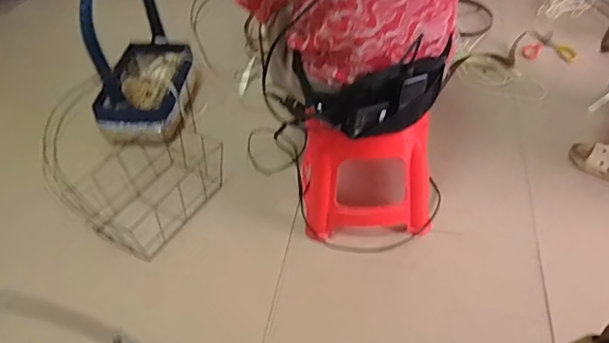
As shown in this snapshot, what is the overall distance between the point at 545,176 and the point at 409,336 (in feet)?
2.061

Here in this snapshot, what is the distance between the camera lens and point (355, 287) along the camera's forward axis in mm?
1084

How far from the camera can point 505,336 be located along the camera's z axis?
102.2cm

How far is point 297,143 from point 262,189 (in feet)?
0.523

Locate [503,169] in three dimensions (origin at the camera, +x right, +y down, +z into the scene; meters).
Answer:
(0.562, -0.005, 1.337)

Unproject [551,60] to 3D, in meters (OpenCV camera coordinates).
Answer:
(0.907, -0.406, 1.749)

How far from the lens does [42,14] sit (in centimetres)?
218.0

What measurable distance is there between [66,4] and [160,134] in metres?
1.174

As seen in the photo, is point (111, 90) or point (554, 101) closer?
point (111, 90)

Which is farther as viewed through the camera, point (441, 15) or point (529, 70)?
point (529, 70)

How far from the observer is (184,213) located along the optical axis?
1293 millimetres

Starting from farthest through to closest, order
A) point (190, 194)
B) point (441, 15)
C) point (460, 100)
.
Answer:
point (460, 100)
point (190, 194)
point (441, 15)

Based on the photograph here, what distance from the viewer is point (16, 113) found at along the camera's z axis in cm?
218.5

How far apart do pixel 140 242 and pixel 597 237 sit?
1138 millimetres

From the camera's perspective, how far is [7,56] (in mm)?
2149

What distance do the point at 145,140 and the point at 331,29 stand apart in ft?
2.653

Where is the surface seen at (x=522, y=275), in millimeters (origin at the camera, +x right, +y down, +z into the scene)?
(521, 249, 1117)

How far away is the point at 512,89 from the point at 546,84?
0.121 metres

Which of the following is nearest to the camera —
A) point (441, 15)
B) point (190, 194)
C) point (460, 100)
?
point (441, 15)

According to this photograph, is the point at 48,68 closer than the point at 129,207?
No

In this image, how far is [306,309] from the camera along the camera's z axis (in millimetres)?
1029

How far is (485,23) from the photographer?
1.917 metres

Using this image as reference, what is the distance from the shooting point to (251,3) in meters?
0.890
